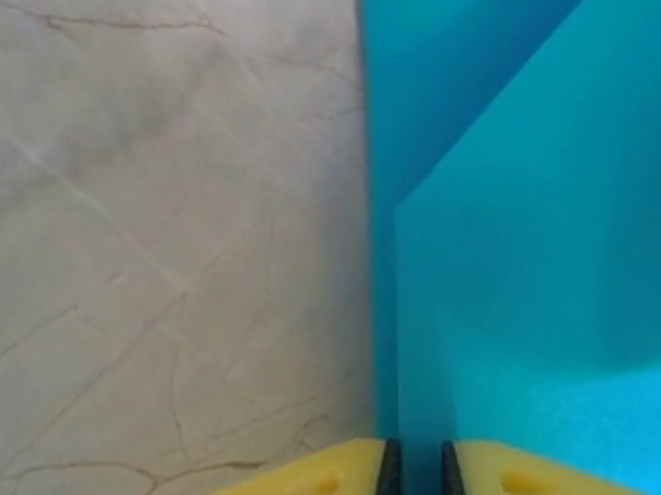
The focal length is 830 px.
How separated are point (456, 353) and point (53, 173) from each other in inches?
1.83

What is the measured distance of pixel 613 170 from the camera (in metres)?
0.092

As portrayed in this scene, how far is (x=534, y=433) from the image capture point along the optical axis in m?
0.098

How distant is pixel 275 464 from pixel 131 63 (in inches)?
1.94

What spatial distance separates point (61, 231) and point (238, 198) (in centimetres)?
1.8

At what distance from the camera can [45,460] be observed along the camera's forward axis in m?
0.091

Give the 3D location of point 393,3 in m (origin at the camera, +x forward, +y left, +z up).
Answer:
(0.086, -0.007, 0.026)

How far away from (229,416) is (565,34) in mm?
57

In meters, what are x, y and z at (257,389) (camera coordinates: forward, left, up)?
(0.097, 0.008, -0.016)

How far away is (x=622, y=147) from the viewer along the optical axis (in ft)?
0.301

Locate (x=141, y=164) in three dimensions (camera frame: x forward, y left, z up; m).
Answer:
(0.085, 0.019, 0.008)

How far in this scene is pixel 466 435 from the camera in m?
0.096

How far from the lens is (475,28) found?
0.087 metres

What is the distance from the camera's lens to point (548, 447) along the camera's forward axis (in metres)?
0.099

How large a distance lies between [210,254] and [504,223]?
32mm

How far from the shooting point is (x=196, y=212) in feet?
0.289

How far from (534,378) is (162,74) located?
0.054m

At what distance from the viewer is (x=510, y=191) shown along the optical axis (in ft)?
0.295
